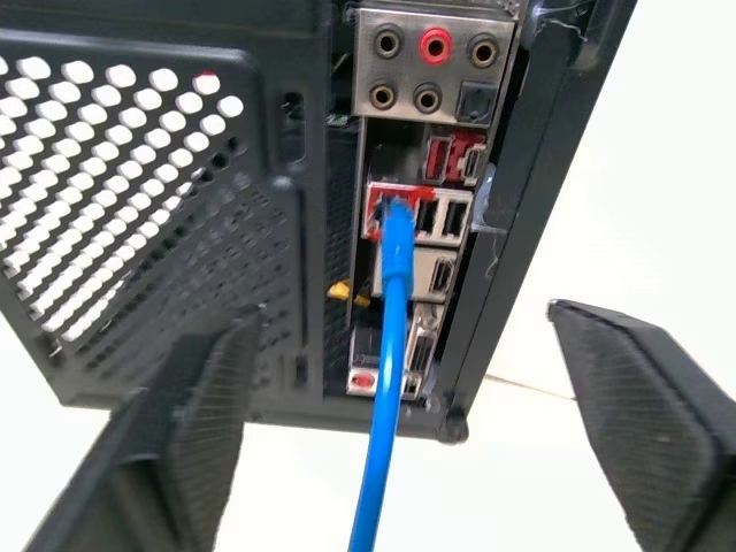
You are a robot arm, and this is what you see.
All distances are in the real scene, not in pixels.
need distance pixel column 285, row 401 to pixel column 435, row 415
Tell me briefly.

Around 6.9 cm, point to point.

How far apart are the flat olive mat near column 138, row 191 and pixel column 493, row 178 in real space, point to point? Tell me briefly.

I can't see the flat olive mat here.

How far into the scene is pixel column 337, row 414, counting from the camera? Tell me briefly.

Depth: 21.2 cm.

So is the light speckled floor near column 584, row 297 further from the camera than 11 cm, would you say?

This image doesn't seem to have a light speckled floor in it.

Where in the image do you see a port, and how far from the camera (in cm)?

column 375, row 212, 14.5 cm

